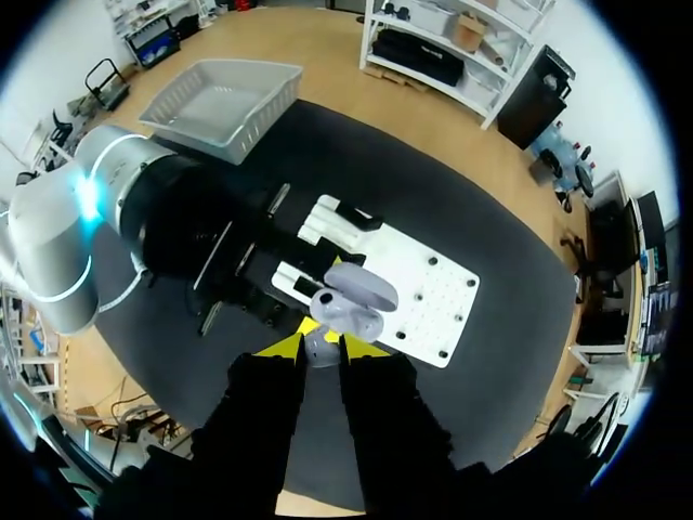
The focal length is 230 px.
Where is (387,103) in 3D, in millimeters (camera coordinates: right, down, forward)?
(398, -1075, 1362)

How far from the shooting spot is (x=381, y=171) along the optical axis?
37.1cm

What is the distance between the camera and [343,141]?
1.262 feet

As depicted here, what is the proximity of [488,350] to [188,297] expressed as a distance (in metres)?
0.51

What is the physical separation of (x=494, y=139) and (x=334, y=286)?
202.4 cm

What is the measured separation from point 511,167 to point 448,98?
0.78m

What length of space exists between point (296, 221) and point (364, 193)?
118 millimetres

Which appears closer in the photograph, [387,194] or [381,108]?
[387,194]

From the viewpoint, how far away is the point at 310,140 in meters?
0.38

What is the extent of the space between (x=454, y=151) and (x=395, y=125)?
43.6cm

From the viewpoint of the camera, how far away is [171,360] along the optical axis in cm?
28.2

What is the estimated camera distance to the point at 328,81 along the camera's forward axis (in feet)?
4.60

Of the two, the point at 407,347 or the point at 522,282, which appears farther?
the point at 522,282

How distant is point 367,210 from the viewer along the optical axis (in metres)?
0.35

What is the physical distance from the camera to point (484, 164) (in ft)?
4.18

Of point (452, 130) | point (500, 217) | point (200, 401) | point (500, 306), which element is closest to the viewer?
point (200, 401)

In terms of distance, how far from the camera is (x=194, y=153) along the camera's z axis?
37.3 cm

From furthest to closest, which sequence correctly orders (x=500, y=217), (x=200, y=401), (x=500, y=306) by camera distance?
1. (x=500, y=217)
2. (x=500, y=306)
3. (x=200, y=401)

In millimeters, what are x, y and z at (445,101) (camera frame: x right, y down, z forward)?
(939, -1252, 1413)

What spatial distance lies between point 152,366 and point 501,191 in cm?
188.5

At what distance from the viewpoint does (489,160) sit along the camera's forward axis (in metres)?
1.29

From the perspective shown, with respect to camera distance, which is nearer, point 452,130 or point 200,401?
point 200,401

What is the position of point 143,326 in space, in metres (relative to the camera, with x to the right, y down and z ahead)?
(-0.335, 0.132, 0.290)
